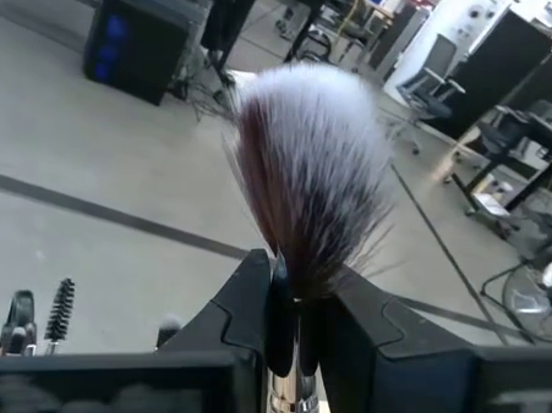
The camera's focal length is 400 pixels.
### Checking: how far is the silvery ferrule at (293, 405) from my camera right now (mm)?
86

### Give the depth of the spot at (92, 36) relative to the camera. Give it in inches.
83.1

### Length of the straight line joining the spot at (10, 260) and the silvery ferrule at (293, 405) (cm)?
139.0

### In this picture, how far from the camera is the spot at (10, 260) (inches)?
47.0

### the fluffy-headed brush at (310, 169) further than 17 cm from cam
No

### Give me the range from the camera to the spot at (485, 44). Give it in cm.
434.8

